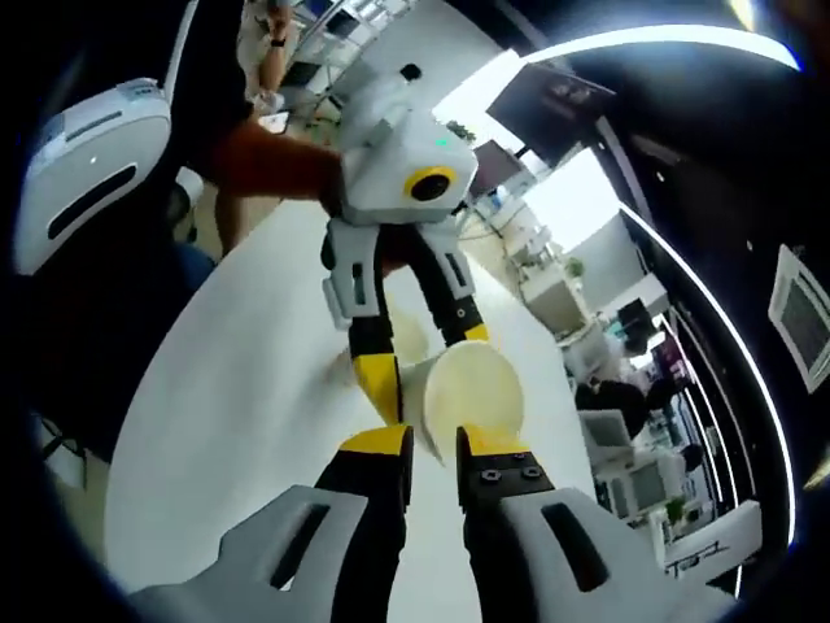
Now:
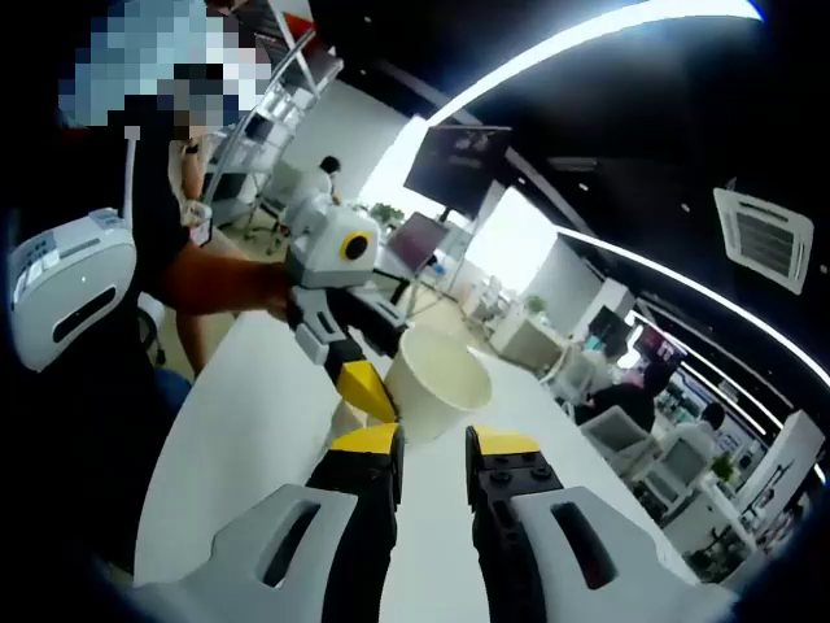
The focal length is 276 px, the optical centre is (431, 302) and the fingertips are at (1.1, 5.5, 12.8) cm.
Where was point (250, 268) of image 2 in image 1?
[308, 153]
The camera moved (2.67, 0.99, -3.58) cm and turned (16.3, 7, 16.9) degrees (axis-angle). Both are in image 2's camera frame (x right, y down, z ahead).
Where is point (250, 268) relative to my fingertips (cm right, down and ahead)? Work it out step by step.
Match in image 1: (308, 153)
Lens distortion: too large to triangulate
Depth ≈ 25.4 cm
Right of the camera ≈ -19.8 cm
Down from the camera ≈ -3.8 cm
Offset = (right, down, depth) − fingertips = (-19.8, -3.8, 25.4) − (1.1, 5.5, 12.8) = (-20.9, -9.3, 12.6) cm
Between the fingers? no
